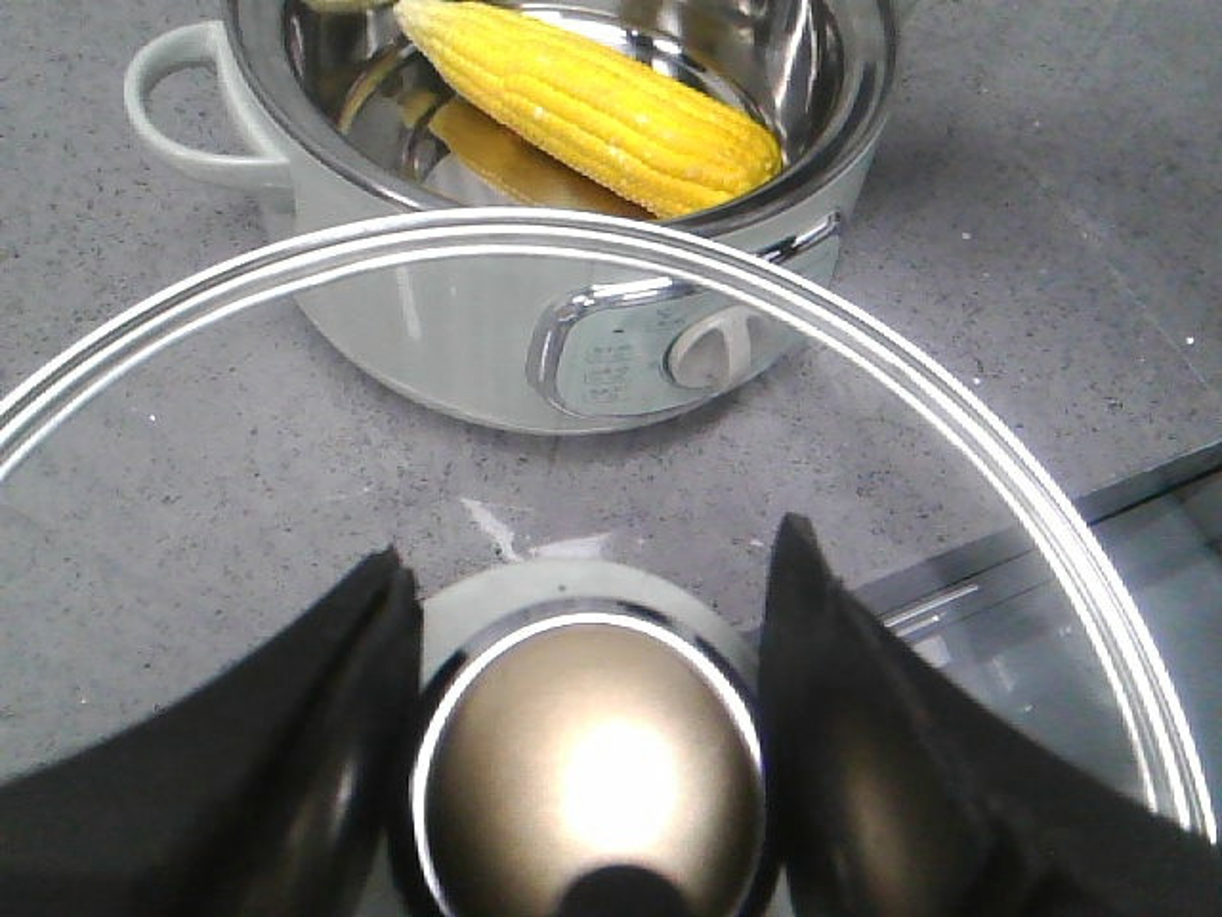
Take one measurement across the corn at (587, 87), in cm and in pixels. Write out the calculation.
Real size ≈ 4.7 cm
Opposite edges: (554, 155), (606, 49)
Apparent size = √((606 − 554)² + (155 − 49)²) = 118 px
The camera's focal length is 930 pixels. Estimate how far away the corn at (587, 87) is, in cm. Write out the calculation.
Depth = focal length × real size ÷ apparent size = 930 × 4.7 ÷ 118 = 37.0 cm
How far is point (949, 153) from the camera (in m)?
0.511
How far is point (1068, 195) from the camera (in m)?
0.502
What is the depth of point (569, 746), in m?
0.098
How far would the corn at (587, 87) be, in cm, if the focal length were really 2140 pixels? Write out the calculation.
Depth = focal length × real size ÷ apparent size = 2140 × 4.7 ÷ 118 = 85.2 cm
